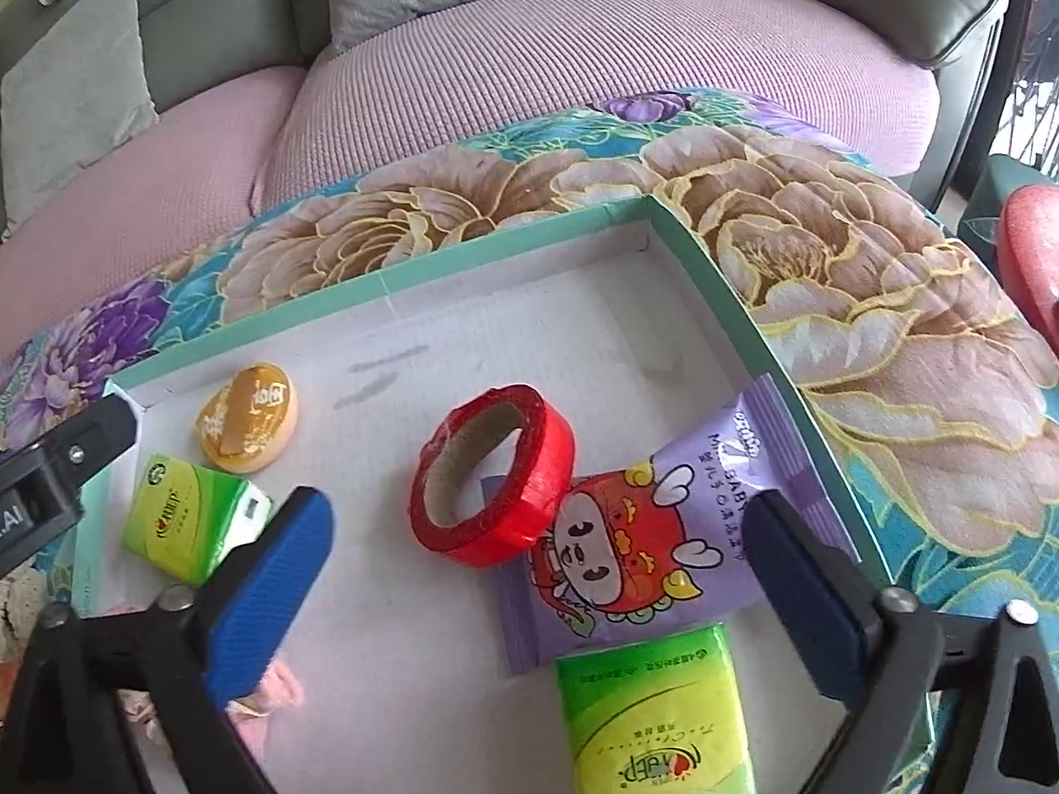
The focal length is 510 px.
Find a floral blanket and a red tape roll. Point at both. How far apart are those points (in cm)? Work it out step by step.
Floral blanket: at (869, 307), depth ~ 18.0 cm
Red tape roll: at (525, 505), depth ~ 13.0 cm
Offset in the image plane ~ 15.5 cm
Depth offset = 18.0 - 13.0 = 5.0 cm
Distance = sqrt(offset in the image plane**2 + depth offset**2) = sqrt(15.5**2 + 5.0**2) = 16.3 cm
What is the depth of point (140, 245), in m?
0.36
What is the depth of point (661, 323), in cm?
20.4
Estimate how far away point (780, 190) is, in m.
0.24
